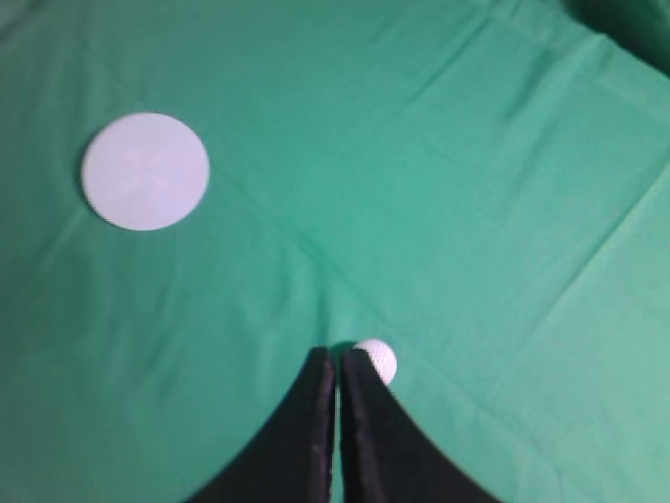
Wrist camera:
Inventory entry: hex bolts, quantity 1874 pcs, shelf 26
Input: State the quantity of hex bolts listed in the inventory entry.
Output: 1874 pcs
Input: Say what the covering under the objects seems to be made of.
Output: It seems to be made of fabric.
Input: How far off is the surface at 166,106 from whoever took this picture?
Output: 563 mm.
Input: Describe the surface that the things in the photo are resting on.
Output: They are resting on a green, slightly creased cloth.
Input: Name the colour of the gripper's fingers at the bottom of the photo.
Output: Black or very dark
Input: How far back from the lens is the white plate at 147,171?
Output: 527 mm.
